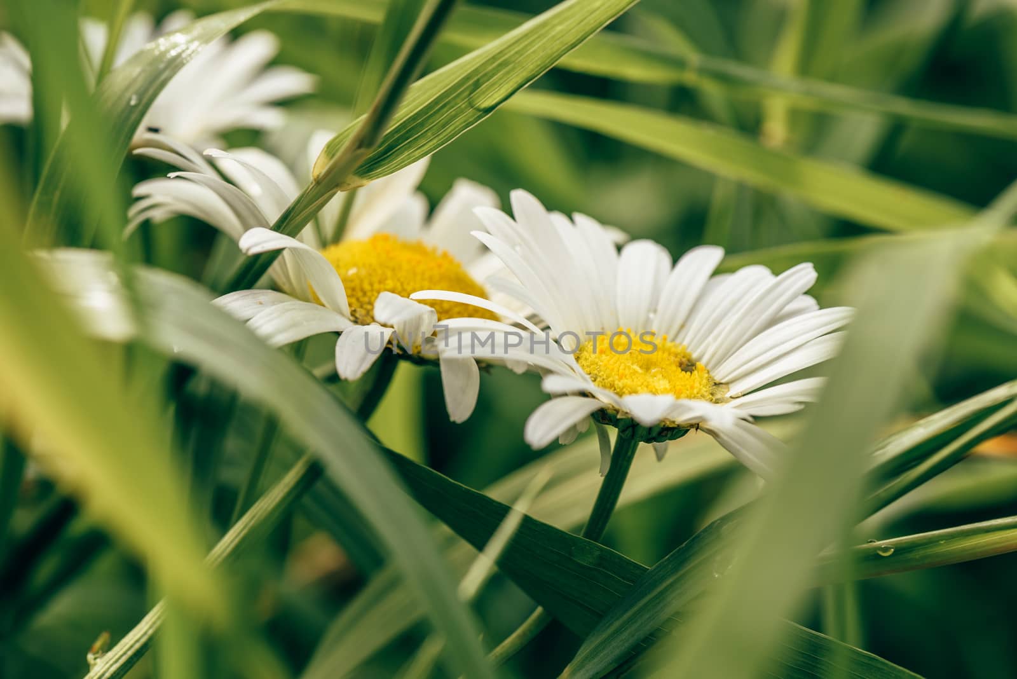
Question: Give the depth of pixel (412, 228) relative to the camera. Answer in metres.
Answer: 0.121 m

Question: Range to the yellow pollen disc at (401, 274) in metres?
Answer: 0.100 m

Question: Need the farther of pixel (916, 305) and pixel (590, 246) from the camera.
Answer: Pixel (590, 246)

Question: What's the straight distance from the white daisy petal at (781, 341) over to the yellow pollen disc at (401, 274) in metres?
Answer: 0.040 m

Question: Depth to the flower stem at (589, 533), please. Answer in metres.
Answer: 0.088 m

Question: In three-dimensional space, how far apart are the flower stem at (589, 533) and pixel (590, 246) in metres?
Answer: 0.035 m

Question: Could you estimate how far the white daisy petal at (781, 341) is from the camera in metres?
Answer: 0.095 m

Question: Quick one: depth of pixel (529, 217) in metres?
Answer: 0.098 m

